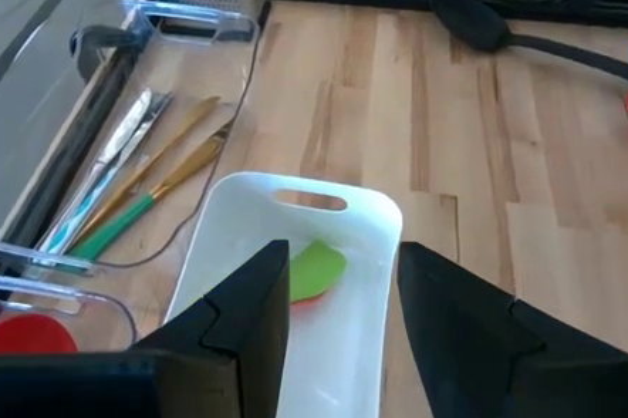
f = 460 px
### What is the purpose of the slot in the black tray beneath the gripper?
The tray is white; its slot appears to be a handle.

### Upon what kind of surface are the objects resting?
A light wood-patterned surface.

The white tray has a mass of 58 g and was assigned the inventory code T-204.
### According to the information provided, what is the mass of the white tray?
58 g

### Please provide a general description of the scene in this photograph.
Two black gripper fingers extend over a white plastic tray with a handle slot, which holds a flat green item resting on something reddish. To the left, a clear container holds several pieces of cutlery, and a red object sits in another clear container at the lower left. A black utensil lies near the top right.

### Tell me the sideways offset of the point at pixel 314,269 relative to the end effector. Report lengths in centimeters. Return JSON. Use signs: + is left.
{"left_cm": 0.3}

### Robot, how far forward along the gripper's axis is the point at pixel 314,269 from your fingertips? Report lengths in centimeters. Return JSON.
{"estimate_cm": 21.3}

